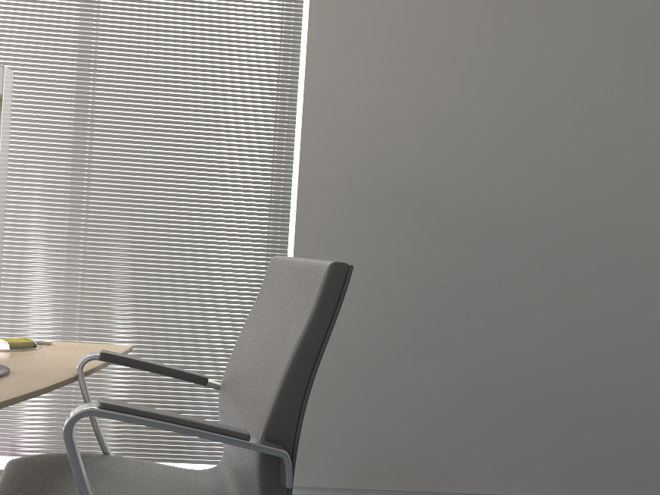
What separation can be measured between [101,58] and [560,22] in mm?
2045

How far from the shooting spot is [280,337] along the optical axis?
4.55ft

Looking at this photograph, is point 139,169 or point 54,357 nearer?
point 54,357

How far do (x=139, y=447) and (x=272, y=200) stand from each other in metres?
1.24

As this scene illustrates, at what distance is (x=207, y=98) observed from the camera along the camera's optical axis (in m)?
2.98

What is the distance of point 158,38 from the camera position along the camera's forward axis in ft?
9.73

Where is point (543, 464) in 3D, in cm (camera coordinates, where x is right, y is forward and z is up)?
(96, 304, -98)

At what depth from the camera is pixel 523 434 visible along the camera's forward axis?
3029 mm

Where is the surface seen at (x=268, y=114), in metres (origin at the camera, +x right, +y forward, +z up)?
(-0.27, 3.01, 0.59)

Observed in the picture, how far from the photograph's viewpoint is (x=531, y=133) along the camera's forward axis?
9.96ft

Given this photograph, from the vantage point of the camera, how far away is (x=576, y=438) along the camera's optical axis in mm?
3050

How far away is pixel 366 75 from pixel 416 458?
5.61 feet

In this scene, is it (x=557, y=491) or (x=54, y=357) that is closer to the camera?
(x=54, y=357)

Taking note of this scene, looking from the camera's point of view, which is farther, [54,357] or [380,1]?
[380,1]

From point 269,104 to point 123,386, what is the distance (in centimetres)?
141

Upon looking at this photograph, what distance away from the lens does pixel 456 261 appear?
3.01m

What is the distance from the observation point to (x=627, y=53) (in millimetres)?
3078

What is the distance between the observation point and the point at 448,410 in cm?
300

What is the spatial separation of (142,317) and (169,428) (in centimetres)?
189

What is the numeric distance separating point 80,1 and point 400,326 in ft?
6.57

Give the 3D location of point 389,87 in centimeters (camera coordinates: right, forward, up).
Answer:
(26, 298, 71)
